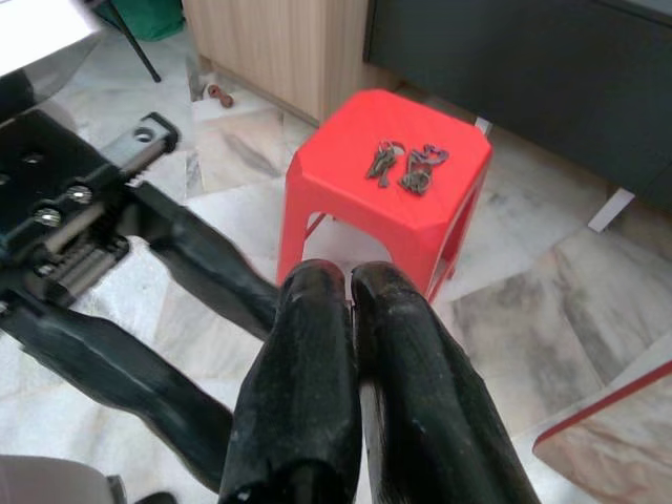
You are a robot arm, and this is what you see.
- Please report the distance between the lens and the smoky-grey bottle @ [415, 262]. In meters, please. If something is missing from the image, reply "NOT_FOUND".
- NOT_FOUND
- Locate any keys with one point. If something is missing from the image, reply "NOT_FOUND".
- [416, 181]
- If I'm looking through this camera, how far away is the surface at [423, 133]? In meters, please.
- 0.700 m
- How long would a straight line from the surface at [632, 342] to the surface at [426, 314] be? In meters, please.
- 1.139 m
